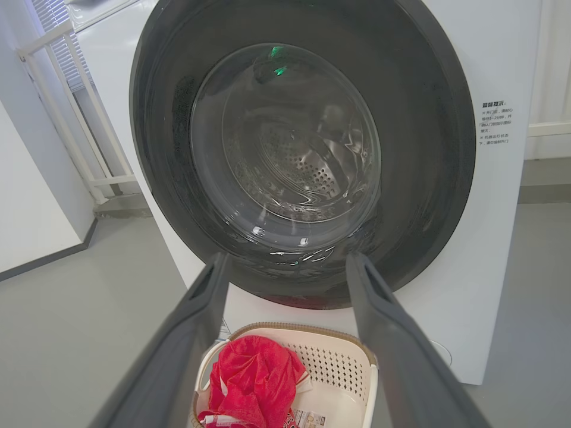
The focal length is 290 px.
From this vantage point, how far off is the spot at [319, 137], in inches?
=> about 15.8 in
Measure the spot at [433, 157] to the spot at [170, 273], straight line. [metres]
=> about 0.961 m
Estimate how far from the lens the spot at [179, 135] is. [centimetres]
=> about 43.1 cm
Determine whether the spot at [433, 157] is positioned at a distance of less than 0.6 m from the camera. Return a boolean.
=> true
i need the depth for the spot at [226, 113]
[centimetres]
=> about 41.9 cm
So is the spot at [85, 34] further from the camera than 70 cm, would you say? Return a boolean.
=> false
